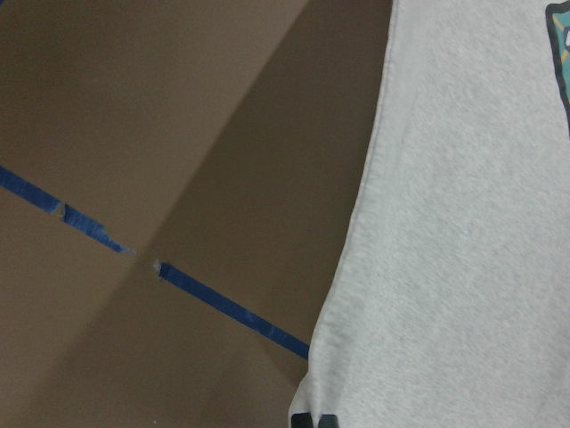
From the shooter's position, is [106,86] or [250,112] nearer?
[106,86]

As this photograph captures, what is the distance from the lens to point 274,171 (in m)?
0.297

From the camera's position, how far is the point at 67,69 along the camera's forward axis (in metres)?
0.252

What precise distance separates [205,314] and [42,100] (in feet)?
0.555

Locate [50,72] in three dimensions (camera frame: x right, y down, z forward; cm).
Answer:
(-14.2, -8.7, 24.9)

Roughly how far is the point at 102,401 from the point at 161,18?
0.251 metres

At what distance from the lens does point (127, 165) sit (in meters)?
0.266

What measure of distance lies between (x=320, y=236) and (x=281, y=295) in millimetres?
52

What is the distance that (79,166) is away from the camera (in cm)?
25.7

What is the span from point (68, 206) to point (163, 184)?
5.9 cm

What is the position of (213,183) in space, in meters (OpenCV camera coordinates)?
(-0.049, -0.023, 0.284)

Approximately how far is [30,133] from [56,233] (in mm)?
62

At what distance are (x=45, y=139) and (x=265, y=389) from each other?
22.2 cm

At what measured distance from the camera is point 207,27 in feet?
0.906

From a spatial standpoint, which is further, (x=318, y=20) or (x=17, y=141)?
(x=318, y=20)

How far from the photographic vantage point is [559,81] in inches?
14.71

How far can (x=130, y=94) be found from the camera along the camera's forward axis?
264 millimetres

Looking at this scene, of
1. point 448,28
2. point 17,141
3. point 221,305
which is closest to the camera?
point 17,141

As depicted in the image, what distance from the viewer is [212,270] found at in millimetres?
286

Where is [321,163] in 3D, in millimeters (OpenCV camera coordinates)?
(26, -39, 307)

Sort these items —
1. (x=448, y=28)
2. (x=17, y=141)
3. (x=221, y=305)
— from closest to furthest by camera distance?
(x=17, y=141)
(x=221, y=305)
(x=448, y=28)

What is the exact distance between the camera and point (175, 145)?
27.4cm

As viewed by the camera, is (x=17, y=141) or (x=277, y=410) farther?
(x=277, y=410)
